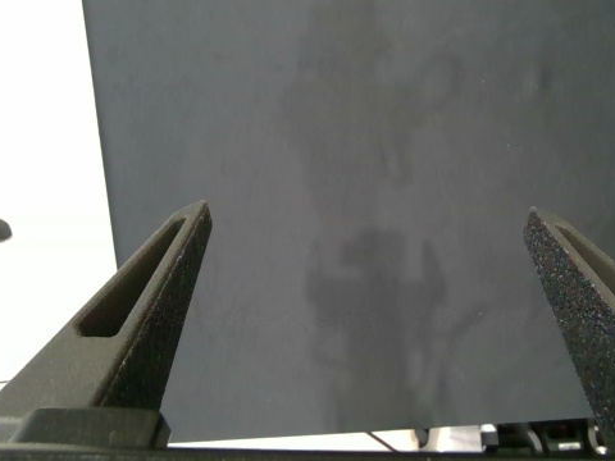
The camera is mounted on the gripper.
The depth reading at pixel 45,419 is 63 mm.
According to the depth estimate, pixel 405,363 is 400 mm from the camera.
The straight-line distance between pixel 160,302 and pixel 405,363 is 355 mm.
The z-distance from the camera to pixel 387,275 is 401 mm.
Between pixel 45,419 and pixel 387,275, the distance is 358 mm.
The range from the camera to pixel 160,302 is 89 mm.
